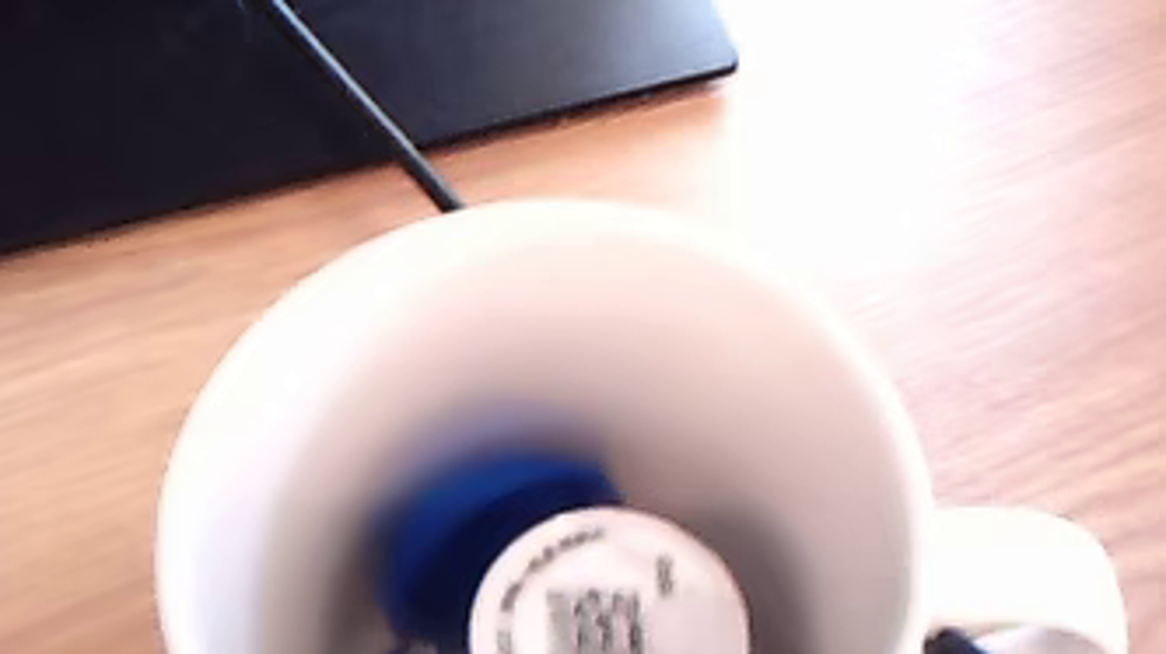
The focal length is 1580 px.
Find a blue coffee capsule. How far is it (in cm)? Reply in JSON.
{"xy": [453, 522], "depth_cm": 21.4}
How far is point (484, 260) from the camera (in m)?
0.197
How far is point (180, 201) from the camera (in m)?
0.288
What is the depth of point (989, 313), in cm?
28.6
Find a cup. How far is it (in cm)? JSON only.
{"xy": [618, 337], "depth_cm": 20.2}
